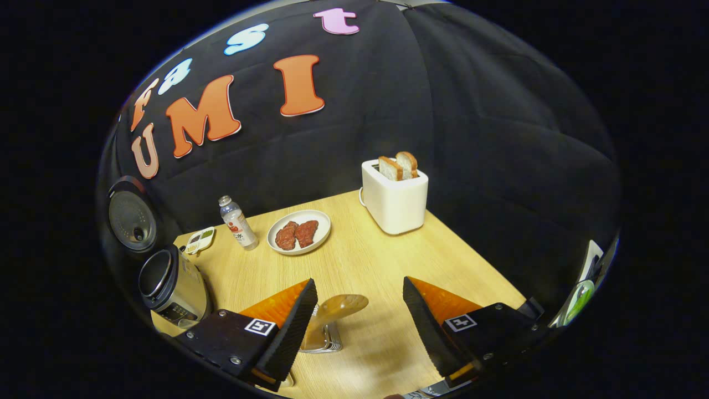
Of pixel x=466, y=124 and pixel x=399, y=319, which lies nearer to the camera?
=> pixel x=399, y=319
Report the depth difference of pixel x=248, y=192 with respect to pixel x=306, y=238. Report lengths in cm. Digits only.
=> 16.5
For this image, determine the depth of pixel x=250, y=235. Report lengths in cm. Digits only.
=> 46.2
Where along the depth axis is pixel x=311, y=230, counting from the camera in cm? Digits only.
=> 49.5
How far apart, point to point, are pixel x=248, y=192 and pixel x=306, y=238 in cm? Digits only.
=> 38.0
What depth does the camera see pixel x=235, y=265 at in cm? Digits only.
=> 40.3
Can you measure pixel x=311, y=230 to pixel x=466, y=124 in cm? Digits only.
=> 71.8
